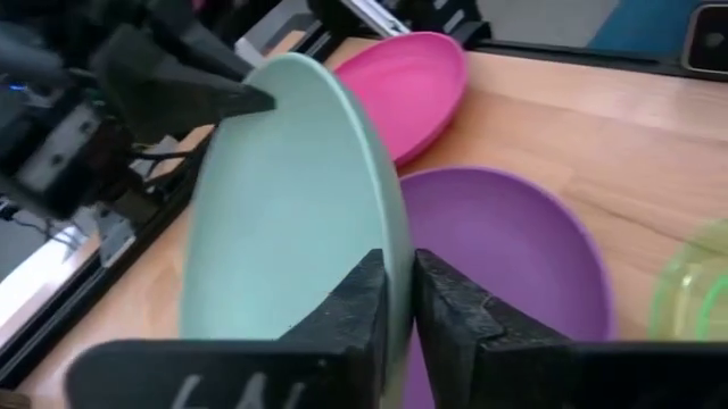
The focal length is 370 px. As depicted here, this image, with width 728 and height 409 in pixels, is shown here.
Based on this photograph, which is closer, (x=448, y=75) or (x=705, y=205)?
(x=705, y=205)

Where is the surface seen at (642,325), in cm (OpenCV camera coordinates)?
(13.8, 5.9, 18.2)

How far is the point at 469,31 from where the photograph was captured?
0.386m

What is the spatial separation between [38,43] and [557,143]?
312mm

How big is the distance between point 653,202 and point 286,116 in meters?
0.211

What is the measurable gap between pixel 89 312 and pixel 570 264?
0.544 meters

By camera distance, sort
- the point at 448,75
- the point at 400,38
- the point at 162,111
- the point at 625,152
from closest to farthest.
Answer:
the point at 162,111
the point at 625,152
the point at 448,75
the point at 400,38

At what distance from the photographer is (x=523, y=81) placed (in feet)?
1.037

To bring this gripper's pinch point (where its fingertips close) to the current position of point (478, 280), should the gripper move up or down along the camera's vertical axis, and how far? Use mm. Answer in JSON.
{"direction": "down", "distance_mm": 26}

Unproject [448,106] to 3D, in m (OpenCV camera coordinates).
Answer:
(0.074, -0.092, 0.333)

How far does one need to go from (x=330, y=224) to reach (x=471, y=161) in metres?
0.180

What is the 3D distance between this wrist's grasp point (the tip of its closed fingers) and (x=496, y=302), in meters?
0.040

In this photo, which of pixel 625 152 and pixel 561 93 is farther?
pixel 561 93

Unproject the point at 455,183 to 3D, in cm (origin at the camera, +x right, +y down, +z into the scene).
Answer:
(6.3, -1.7, 26.1)

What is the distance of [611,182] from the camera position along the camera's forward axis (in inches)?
9.04

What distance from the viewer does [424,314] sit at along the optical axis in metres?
0.090

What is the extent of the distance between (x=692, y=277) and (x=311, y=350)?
0.737 feet

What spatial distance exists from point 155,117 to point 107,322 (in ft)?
1.169

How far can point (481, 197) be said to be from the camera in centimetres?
25.0

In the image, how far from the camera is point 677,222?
200mm

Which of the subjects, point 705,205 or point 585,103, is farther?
point 585,103

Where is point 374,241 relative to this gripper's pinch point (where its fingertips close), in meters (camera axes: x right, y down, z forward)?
(-0.008, -0.008, 0.012)

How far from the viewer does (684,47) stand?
0.224 metres

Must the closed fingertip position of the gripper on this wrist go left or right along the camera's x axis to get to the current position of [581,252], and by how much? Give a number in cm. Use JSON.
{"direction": "right", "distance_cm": 10.4}

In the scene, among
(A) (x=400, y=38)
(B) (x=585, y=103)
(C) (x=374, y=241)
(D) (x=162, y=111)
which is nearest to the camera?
(C) (x=374, y=241)

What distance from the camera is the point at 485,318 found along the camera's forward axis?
0.216ft

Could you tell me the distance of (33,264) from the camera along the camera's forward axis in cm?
128.5
